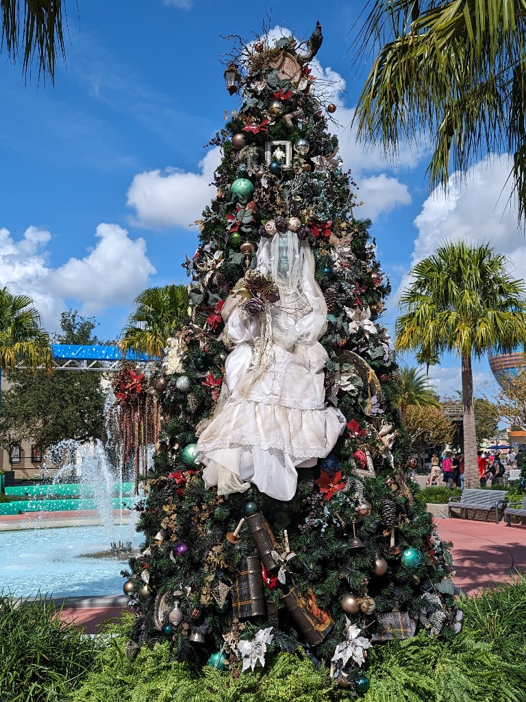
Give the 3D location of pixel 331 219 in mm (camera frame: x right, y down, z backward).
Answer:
(530, -1009, -4711)

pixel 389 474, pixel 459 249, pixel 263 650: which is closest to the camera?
pixel 263 650

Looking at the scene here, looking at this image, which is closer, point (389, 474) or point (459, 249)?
point (389, 474)

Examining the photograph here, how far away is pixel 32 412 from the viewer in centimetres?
2791

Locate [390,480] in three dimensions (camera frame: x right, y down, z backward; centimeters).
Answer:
(91, 92, -436)

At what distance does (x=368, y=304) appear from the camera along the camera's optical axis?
4773mm

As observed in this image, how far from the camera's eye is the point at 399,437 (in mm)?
4609

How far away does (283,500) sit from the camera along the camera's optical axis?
3904 millimetres

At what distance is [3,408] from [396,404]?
90.0 feet

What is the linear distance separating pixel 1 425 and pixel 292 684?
92.7 feet

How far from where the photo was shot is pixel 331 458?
13.6ft

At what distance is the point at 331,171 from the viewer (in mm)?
4855

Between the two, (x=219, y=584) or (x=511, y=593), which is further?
(x=511, y=593)

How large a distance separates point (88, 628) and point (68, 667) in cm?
178

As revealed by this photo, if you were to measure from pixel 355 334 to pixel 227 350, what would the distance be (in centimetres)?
95

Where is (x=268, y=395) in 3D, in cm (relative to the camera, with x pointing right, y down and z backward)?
(4, 29, -399)

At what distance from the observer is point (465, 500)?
1359 cm

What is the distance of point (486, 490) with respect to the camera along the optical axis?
13.0 meters

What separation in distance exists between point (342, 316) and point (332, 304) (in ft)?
0.40

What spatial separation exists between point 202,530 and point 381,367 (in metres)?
1.77

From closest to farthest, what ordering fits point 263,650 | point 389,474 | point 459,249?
1. point 263,650
2. point 389,474
3. point 459,249

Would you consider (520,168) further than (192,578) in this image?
Yes

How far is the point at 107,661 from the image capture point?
170 inches
